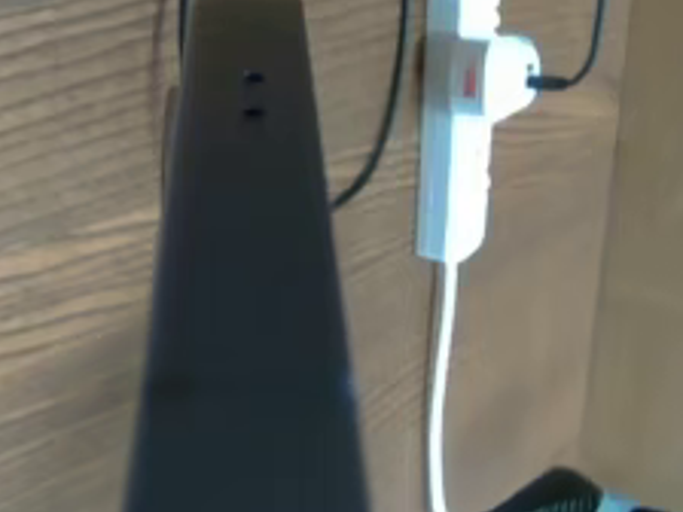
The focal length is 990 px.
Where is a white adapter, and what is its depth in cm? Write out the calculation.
Location: (483, 62)
Opposite edges: (425, 98), (526, 104)
Size in the image = √((526 − 425)² + (104 − 98)²) = 101 px
Actual size ≈ 6.1 cm
Depth = focal length × actual size / size in the image = 990 × 6.1 / 101 = 59.8 cm
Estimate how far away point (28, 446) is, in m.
0.41
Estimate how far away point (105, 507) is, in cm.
45.9
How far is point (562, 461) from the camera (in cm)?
100.8
